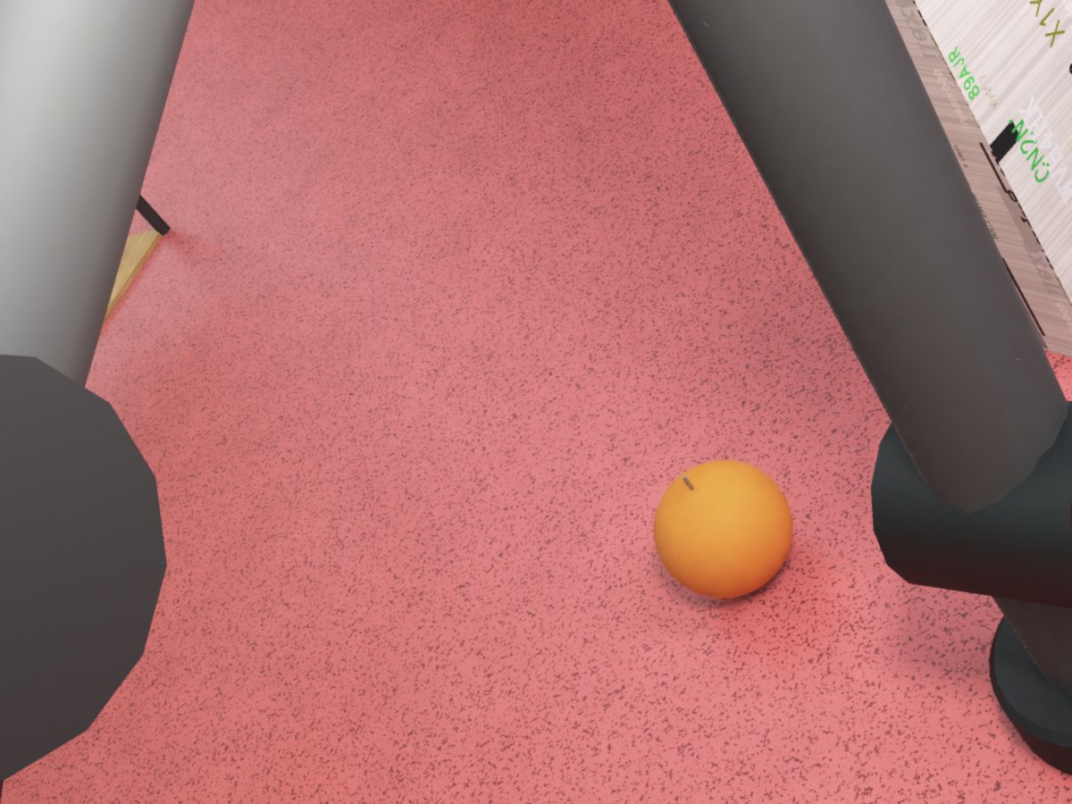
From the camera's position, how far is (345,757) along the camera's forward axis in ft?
3.498

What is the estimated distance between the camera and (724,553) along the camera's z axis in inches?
36.57

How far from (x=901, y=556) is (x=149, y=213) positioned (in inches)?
47.23

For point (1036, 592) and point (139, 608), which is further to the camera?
point (1036, 592)

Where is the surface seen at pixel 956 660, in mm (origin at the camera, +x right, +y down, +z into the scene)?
(208, 128, 862)

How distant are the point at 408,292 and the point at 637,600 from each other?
48.0cm

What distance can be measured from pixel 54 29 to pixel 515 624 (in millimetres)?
738

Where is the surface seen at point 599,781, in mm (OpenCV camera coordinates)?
(34, 205, 937)

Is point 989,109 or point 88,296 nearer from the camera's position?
point 88,296

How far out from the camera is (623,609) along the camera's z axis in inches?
40.15

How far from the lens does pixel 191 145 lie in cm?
191.3

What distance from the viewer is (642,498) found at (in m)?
1.079

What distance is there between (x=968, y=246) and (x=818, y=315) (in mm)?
478

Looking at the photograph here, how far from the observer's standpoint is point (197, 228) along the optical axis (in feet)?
5.731

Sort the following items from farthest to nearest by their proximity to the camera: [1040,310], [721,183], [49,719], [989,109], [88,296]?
[721,183]
[1040,310]
[989,109]
[88,296]
[49,719]

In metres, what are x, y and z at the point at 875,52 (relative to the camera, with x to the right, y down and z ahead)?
(0.114, -0.118, 0.585)

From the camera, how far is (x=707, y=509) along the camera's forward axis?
3.061 feet

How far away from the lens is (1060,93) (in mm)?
870

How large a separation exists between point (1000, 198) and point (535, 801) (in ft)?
1.331

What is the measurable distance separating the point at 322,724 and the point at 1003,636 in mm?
466

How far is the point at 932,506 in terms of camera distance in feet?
2.324

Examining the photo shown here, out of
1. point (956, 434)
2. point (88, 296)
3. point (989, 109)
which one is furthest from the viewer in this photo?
point (989, 109)

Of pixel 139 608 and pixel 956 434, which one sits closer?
pixel 139 608
